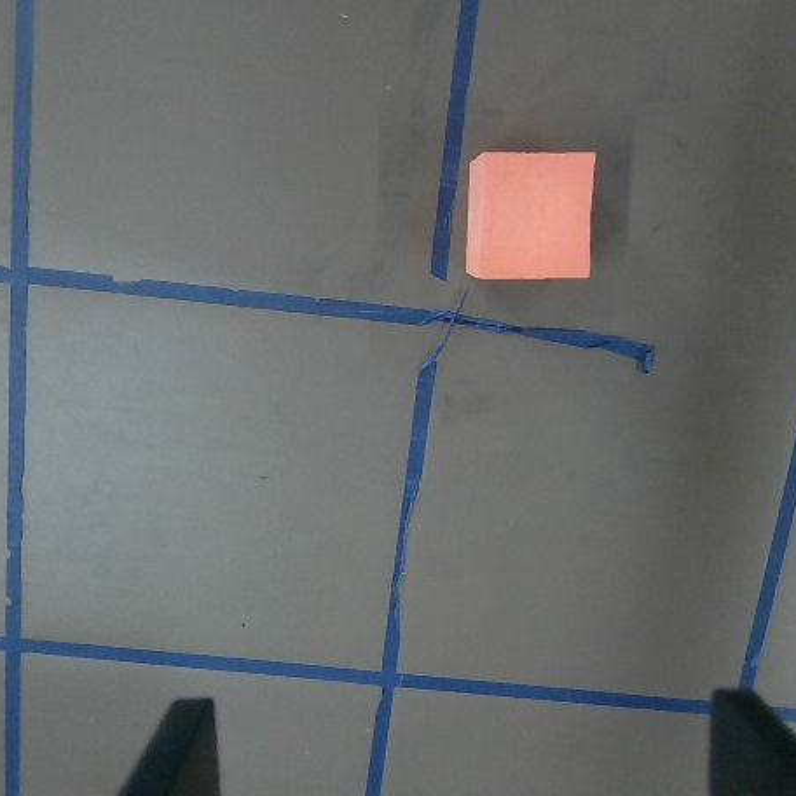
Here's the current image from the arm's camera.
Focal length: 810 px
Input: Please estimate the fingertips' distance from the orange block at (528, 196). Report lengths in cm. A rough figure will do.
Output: 31 cm
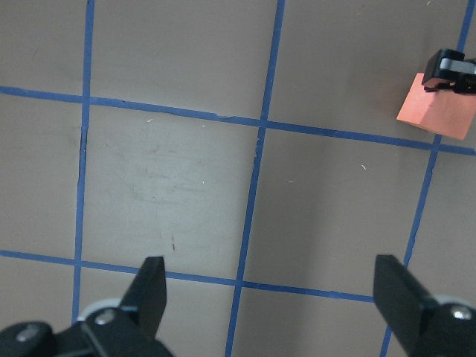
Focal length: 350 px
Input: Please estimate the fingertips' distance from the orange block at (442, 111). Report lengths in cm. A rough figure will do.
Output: 35 cm
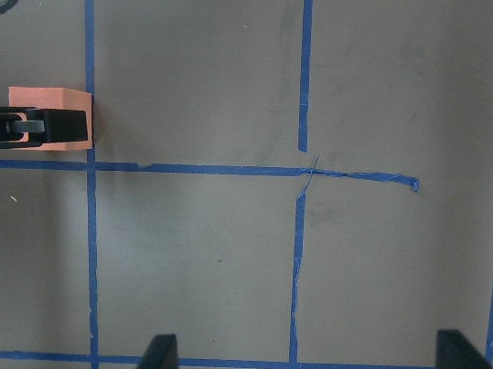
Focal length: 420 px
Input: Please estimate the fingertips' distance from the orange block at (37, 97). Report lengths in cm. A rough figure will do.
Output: 39 cm
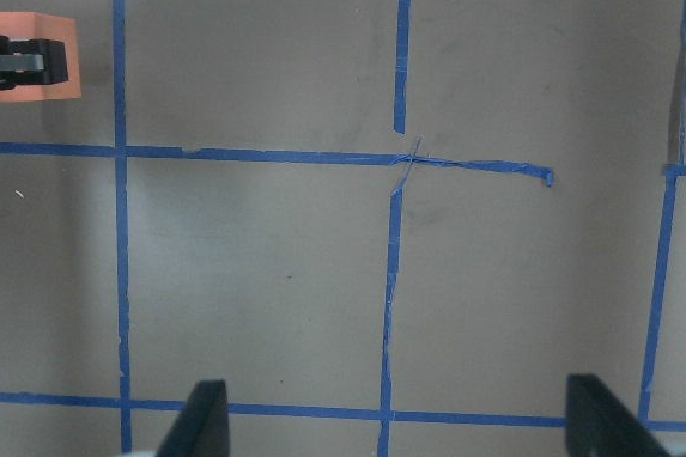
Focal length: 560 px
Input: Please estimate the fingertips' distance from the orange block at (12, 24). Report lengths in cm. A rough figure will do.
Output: 36 cm
